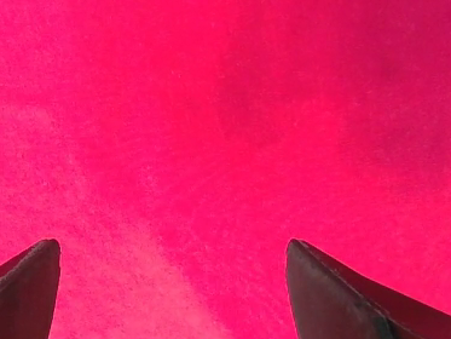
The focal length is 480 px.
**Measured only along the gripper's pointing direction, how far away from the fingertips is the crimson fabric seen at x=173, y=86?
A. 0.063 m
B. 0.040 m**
A

